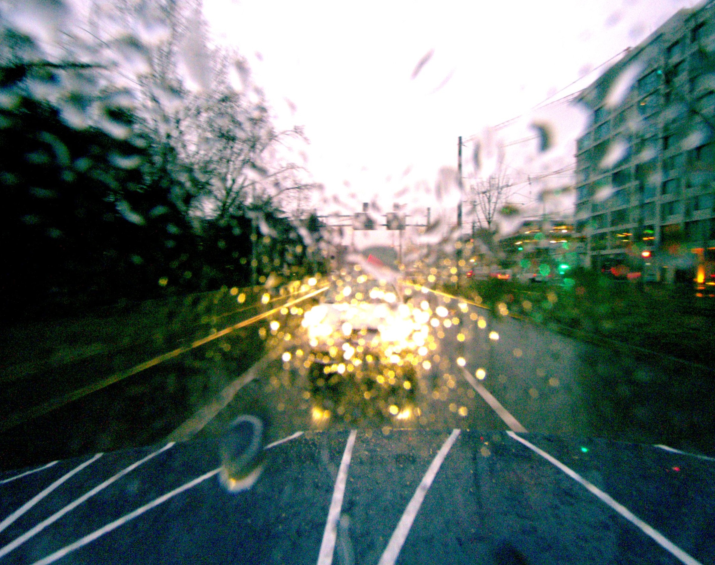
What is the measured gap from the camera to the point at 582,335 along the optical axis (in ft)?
21.9

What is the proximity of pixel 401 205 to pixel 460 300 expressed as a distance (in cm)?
1740

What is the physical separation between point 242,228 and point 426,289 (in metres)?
14.5

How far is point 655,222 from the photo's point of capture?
4254 centimetres

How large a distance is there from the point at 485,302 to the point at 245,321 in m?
9.64

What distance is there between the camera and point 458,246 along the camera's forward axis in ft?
64.8

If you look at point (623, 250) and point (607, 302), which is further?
point (623, 250)

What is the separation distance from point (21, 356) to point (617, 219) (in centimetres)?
6587

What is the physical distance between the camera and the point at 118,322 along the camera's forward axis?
220 inches

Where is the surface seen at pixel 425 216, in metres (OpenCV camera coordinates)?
(6.59, -6.39, 29.49)

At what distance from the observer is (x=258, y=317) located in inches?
412

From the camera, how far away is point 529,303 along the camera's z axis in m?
13.5

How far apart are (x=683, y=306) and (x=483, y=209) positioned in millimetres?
8334

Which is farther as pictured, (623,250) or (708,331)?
(623,250)

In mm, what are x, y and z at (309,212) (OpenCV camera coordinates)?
(-5344, -7713, 33163)

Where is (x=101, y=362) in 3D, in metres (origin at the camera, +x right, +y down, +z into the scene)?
(-4.43, 1.38, 5.25)

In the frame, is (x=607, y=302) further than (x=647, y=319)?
Yes

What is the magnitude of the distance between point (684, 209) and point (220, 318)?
52204mm

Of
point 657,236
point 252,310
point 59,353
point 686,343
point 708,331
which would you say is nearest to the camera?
point 59,353

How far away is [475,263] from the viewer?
164 feet

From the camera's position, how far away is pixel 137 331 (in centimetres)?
603

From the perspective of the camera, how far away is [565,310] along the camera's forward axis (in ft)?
36.4

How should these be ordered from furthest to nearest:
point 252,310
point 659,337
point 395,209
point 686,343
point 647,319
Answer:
point 395,209
point 252,310
point 647,319
point 659,337
point 686,343
